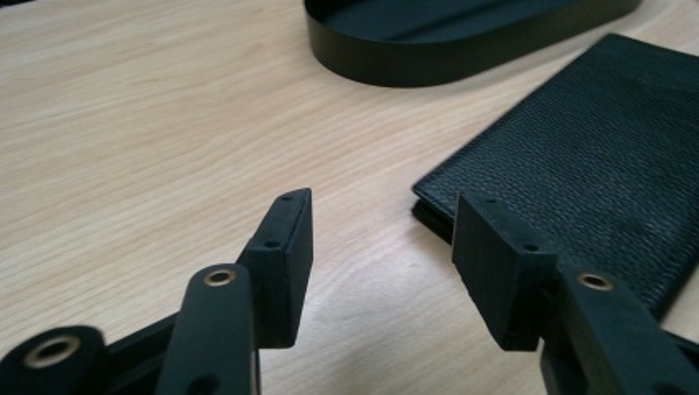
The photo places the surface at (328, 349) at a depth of 13.3 cm.
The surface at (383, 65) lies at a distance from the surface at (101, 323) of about 19.7 cm.
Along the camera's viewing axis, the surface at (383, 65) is 22.2 cm out.
